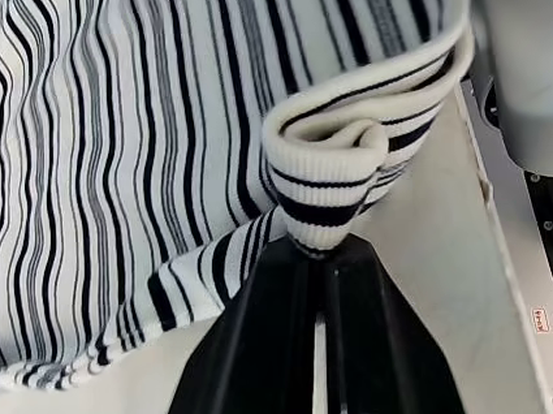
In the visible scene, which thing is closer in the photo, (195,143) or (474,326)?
(474,326)

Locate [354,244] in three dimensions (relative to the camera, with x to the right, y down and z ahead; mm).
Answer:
(15, 7, 75)

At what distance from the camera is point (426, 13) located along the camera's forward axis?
7.8cm

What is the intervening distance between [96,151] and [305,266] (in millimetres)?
135

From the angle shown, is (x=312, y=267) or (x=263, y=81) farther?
(x=263, y=81)

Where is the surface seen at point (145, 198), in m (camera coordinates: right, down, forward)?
(-0.048, -0.003, 0.156)

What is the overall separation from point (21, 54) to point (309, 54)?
0.634 feet

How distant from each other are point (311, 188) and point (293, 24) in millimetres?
52

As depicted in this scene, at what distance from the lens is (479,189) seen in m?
0.111

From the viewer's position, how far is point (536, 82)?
8.5 cm

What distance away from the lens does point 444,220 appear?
0.104 m

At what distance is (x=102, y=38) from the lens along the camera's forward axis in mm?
180

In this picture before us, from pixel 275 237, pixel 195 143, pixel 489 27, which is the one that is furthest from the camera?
pixel 195 143

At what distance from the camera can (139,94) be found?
0.165 metres

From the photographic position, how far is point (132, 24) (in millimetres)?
166

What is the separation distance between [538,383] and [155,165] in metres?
0.140

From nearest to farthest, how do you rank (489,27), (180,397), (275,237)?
(180,397)
(489,27)
(275,237)

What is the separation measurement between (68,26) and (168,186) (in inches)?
4.14

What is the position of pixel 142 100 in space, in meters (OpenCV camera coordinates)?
(-0.051, -0.041, 0.162)

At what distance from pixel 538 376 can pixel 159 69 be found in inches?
6.37

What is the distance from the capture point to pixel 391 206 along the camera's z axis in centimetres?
10.6

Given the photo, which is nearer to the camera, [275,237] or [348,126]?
[348,126]

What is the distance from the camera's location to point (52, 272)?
0.613ft
